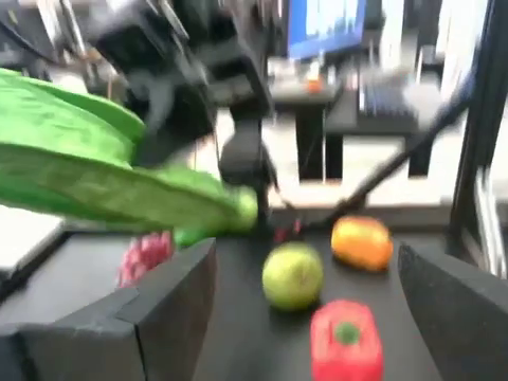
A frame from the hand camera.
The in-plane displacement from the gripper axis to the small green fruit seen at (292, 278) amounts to 0.6 cm to the right and 18.5 cm down.
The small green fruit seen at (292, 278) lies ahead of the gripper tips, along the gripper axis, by 26.1 cm.
